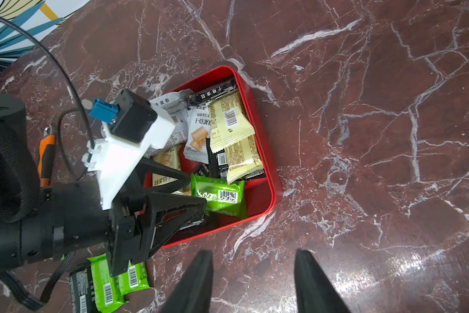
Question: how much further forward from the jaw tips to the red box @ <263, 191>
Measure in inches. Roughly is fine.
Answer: 7in

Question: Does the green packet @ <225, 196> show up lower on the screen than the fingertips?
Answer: No

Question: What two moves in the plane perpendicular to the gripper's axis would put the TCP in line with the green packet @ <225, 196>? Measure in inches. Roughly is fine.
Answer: 1in to the left; 4in down

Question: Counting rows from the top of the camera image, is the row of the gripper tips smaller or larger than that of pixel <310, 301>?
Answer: Smaller

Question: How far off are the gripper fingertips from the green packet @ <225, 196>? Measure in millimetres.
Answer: 204mm

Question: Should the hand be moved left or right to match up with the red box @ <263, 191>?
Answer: Right

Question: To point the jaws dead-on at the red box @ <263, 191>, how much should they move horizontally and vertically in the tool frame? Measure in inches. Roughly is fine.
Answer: 1in to the right; 5in down

